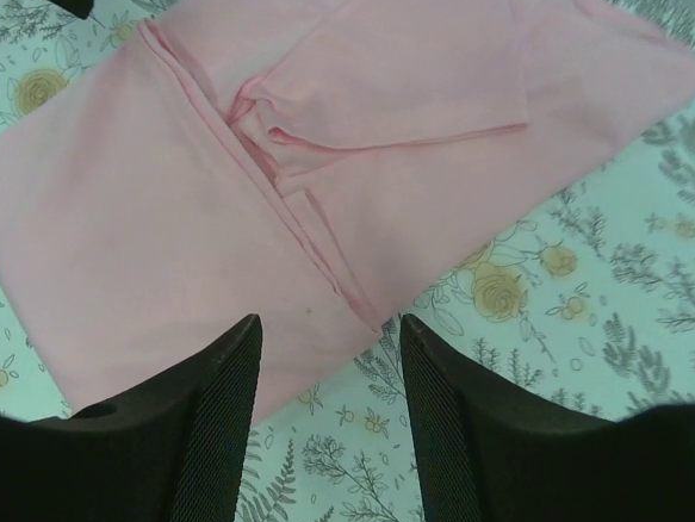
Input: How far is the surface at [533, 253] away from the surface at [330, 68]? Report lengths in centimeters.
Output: 16 centimeters.
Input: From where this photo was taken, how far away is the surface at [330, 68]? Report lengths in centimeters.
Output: 29 centimeters.
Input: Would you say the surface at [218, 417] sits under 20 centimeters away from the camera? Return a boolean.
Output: True
